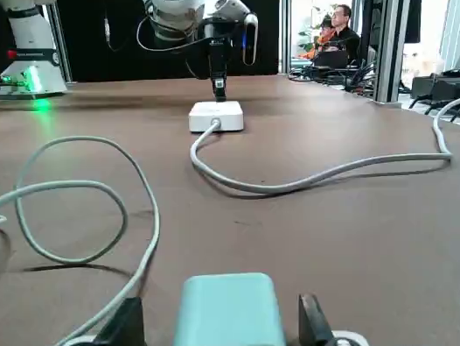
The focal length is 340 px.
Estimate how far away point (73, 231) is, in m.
0.244
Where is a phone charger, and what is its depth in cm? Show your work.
Location: (230, 324)
Opposite edges: (175, 333), (284, 333)
Size in the image = 284 - 175 = 109 px
Real size: about 3.9 cm
Distance from the camera = focal length * real size / size in the image = 340 * 3.9 / 109 = 12.2 cm
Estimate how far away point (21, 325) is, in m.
0.159
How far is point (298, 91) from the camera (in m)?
1.064
